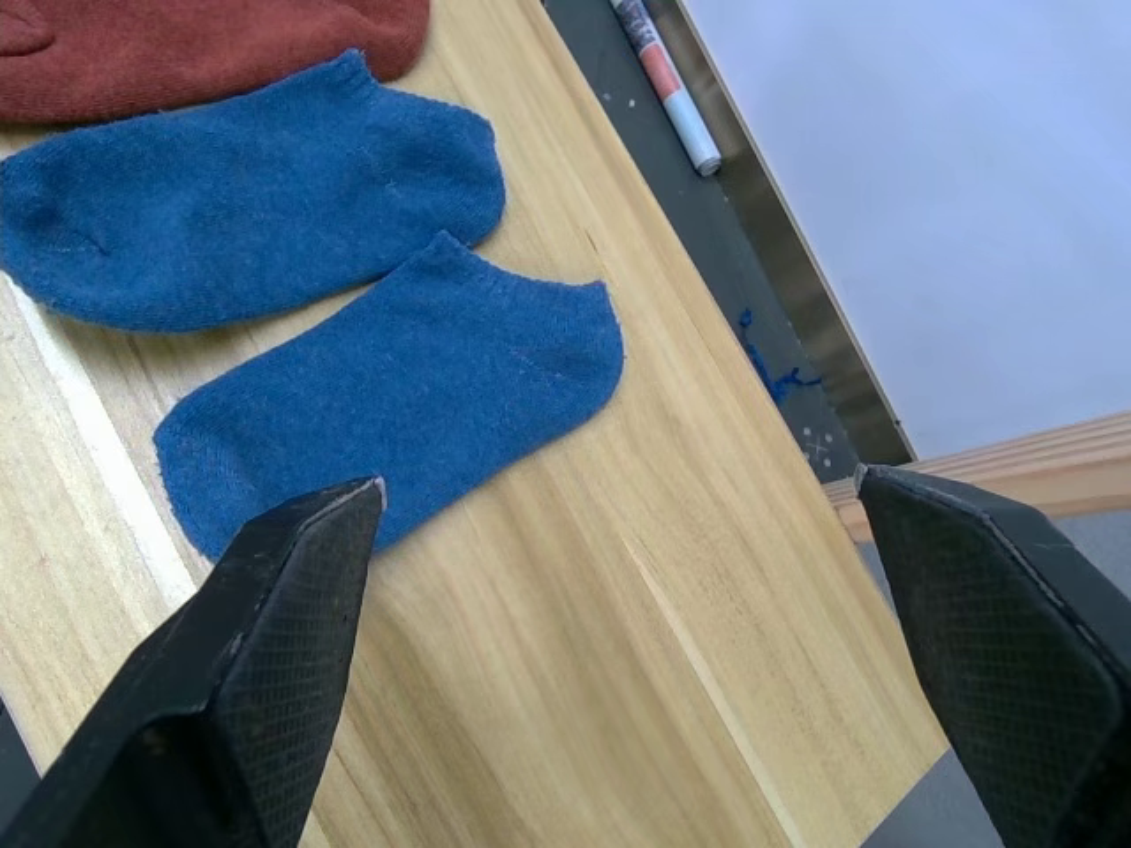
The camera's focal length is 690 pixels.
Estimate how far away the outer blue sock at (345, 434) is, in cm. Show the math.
True size ~ 16.8 cm
Endpoints: (188, 534), (579, 286)
Size in pixels = sqrt((579 - 188)**2 + (534 - 286)**2) = 463 px
Distance = focal length * true size / size in pixels = 690 * 16.8 / 463 = 25.0 cm
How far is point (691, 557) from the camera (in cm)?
27.4
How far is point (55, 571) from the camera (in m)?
0.190
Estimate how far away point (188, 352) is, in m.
0.218
